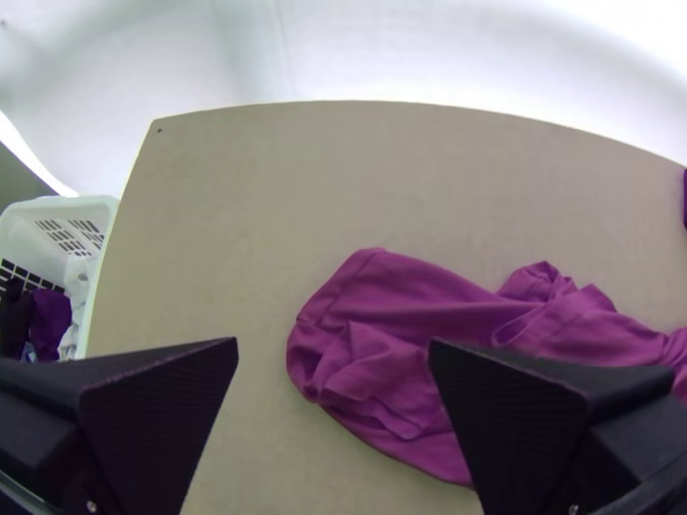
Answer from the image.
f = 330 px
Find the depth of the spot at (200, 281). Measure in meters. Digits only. 0.31
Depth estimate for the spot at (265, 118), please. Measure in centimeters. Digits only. 38
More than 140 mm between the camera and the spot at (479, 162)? yes
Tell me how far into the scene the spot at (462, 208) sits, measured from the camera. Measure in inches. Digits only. 13
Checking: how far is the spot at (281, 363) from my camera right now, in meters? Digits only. 0.28
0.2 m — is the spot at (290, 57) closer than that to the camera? no
